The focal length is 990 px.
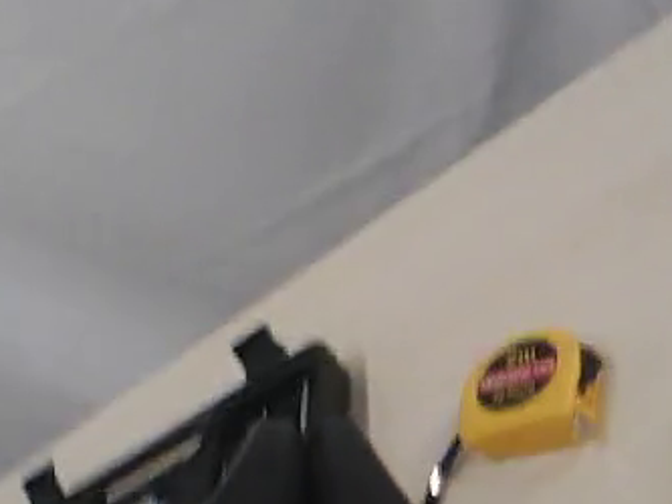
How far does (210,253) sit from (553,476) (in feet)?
2.45

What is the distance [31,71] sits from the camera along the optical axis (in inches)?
39.30

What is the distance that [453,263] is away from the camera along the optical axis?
58.2cm

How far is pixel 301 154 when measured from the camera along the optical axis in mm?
1051

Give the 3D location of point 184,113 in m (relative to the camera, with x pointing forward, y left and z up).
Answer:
(1.024, 0.157, 0.144)

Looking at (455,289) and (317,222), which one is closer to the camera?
(455,289)

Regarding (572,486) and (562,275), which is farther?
(562,275)

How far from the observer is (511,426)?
1.352 ft

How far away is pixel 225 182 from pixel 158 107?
108 millimetres

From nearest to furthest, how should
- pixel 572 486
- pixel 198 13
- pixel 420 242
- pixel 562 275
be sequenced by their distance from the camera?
pixel 572 486
pixel 562 275
pixel 420 242
pixel 198 13

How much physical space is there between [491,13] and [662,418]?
2.158 ft

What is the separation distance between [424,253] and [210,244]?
1.710ft

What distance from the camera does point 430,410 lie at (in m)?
0.49

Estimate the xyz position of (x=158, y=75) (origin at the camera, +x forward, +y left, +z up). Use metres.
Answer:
(1.005, 0.181, 0.180)

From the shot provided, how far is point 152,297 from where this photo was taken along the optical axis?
44.68 inches

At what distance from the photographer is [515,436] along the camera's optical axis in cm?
41.4

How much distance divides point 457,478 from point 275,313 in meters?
0.28

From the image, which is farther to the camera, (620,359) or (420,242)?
(420,242)

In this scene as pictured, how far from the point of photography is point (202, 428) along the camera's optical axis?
57.6 cm

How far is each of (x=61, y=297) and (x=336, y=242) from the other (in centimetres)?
32.2

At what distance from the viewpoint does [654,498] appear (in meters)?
0.36

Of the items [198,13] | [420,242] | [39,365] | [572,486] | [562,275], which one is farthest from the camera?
[39,365]

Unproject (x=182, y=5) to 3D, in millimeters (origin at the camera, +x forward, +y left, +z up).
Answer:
(971, 151, 244)
